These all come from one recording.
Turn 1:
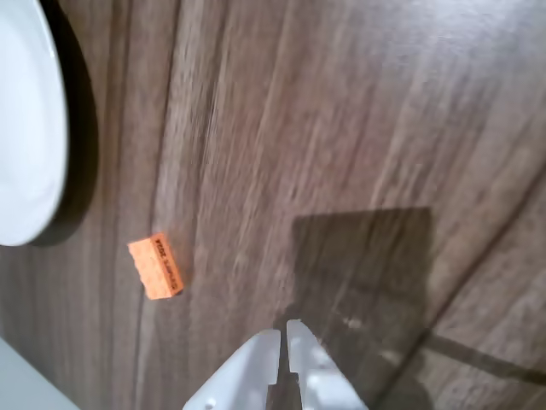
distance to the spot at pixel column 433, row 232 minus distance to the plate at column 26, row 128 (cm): -9
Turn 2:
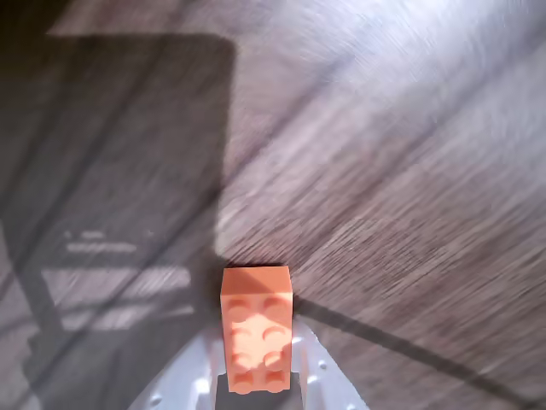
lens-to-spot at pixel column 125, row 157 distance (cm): 9
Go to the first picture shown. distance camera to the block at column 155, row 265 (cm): 16
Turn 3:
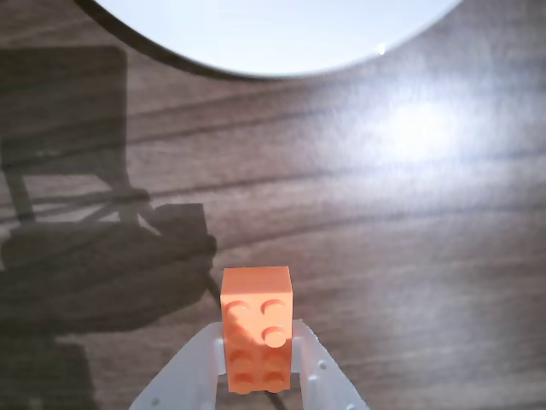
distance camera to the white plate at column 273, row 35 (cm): 12
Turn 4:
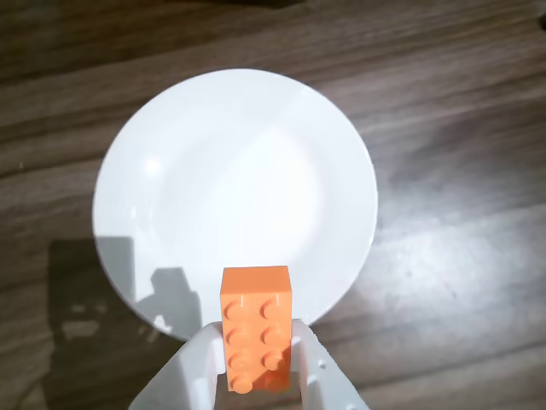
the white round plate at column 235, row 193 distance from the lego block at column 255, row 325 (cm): 12
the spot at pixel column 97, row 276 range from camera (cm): 20
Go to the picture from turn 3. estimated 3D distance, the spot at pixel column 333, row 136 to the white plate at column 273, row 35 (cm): 5
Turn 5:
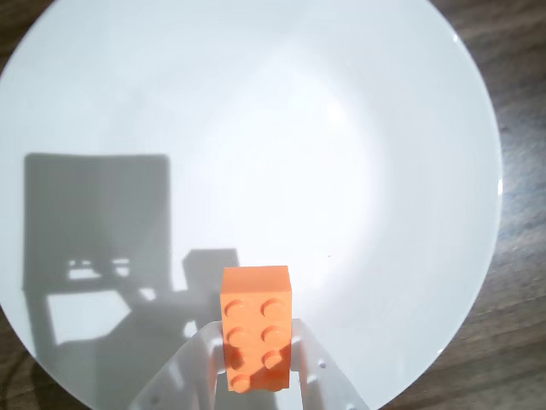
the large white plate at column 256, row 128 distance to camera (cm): 12
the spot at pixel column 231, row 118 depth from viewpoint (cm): 12
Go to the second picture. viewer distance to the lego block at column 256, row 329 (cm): 8
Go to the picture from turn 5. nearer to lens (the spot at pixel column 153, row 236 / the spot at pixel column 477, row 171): spot at pixel column 477, row 171
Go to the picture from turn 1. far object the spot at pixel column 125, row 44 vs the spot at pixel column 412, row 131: spot at pixel column 125, row 44
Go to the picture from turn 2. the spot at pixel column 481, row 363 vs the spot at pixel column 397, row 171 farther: spot at pixel column 481, row 363
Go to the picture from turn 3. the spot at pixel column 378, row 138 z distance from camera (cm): 15
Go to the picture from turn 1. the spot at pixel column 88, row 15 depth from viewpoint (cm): 16
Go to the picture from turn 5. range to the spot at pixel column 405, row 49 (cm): 10
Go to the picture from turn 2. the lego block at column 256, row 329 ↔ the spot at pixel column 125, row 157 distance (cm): 6
